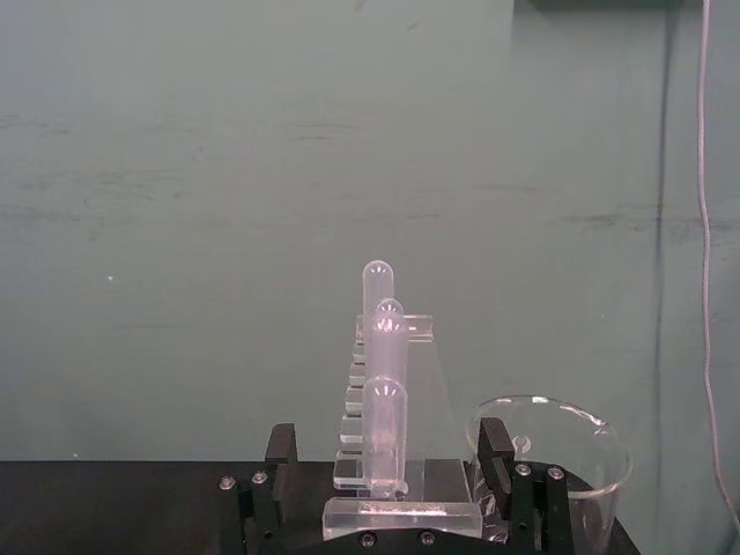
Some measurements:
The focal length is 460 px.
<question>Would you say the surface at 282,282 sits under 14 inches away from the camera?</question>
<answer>No.</answer>
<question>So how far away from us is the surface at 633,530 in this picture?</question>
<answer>37.0 inches.</answer>
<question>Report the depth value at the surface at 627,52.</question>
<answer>24.9 inches.</answer>
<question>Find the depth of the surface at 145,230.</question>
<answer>28.4 inches.</answer>
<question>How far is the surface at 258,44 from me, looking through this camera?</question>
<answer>24.8 inches.</answer>
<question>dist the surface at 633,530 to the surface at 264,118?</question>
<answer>42.2 inches.</answer>
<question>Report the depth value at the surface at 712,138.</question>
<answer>26.1 inches.</answer>
